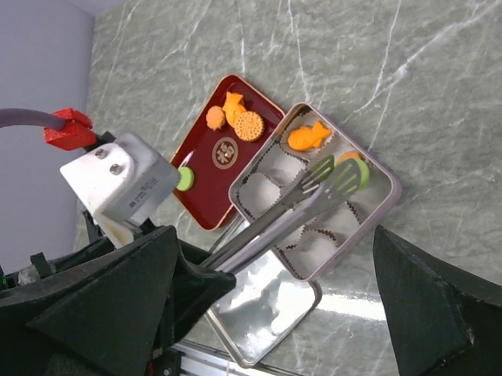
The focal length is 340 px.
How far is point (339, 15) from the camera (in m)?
0.511
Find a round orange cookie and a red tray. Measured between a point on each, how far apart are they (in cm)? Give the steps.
Round orange cookie: at (248, 127), depth: about 54.9 cm
Red tray: at (207, 203), depth: about 60.3 cm
Difference in the image plane: about 14.6 cm
Depth difference = 60.3 - 54.9 = 5.4 cm
Distance = sqrt(difference in the image plane^2 + depth difference^2) = sqrt(14.6^2 + 5.4^2) = 15.6 cm
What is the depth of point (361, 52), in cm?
48.9
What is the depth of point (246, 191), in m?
0.527
